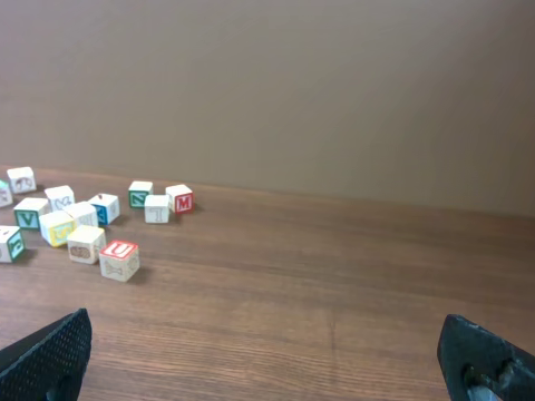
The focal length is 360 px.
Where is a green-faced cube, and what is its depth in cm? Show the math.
Location: (31, 207)
Endpoints: (30, 228), (33, 197)
Size in pixels = √((33 − 30)² + (228 − 197)²) = 31 px
Actual size ≈ 4.1 cm
Depth = focal length × actual size / size in pixels = 360 × 4.1 / 31 = 47.6 cm
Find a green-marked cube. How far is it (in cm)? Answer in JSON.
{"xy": [140, 187], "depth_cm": 53.4}
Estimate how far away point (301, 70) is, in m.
0.55
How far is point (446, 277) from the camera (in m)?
0.45
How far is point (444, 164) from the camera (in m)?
0.61
